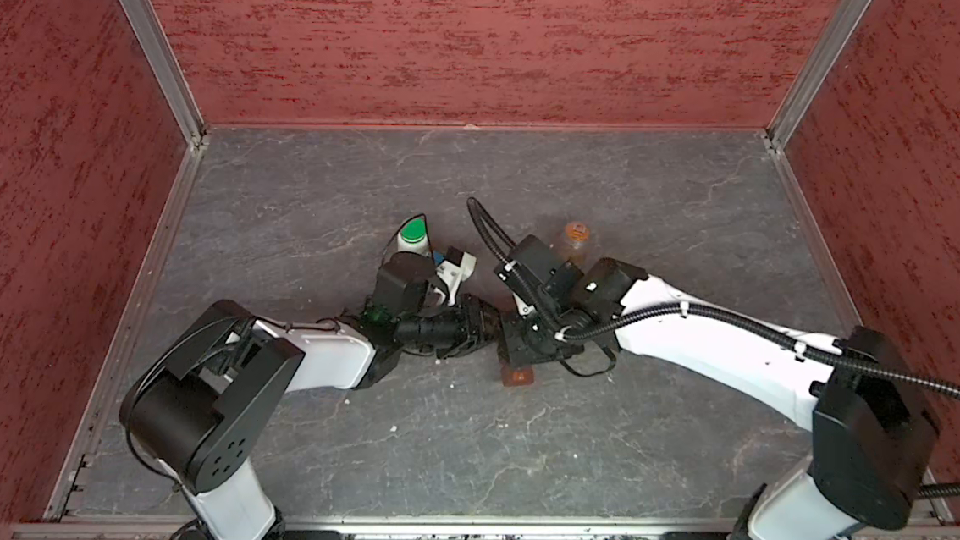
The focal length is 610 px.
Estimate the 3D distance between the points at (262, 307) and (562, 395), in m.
0.490
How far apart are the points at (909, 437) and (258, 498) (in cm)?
58.7
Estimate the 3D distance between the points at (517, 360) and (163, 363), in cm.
39.8
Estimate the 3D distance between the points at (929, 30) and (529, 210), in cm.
65.6
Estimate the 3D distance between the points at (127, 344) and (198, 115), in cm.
48.2
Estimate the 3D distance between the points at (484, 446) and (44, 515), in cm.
61.5
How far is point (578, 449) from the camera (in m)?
0.855
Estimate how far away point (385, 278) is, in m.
0.730
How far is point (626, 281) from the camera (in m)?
0.599
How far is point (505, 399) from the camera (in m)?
0.895
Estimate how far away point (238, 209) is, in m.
1.114
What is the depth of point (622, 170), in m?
1.178
